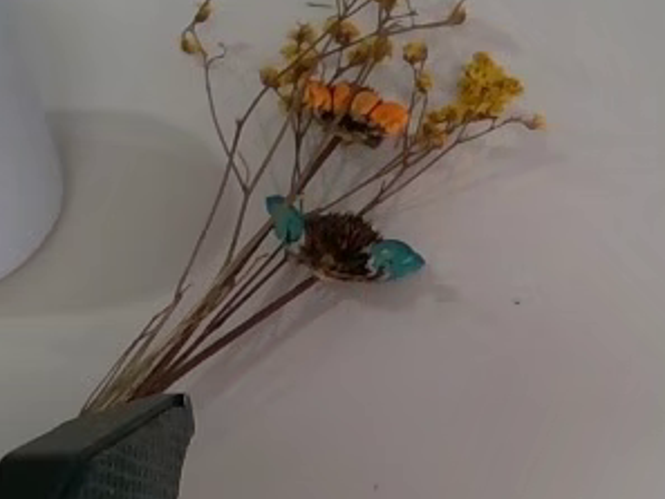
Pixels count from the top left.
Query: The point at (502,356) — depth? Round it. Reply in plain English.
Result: I'd say 27 cm.
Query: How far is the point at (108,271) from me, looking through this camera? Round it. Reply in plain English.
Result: 27 cm.
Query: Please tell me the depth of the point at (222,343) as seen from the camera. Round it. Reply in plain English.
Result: I'd estimate 25 cm.
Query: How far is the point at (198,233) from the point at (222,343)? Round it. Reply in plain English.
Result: I get 4 cm.
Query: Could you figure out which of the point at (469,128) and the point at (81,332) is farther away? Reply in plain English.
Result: The more distant is the point at (469,128).
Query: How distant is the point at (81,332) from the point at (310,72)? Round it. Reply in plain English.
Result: Close to 11 cm.
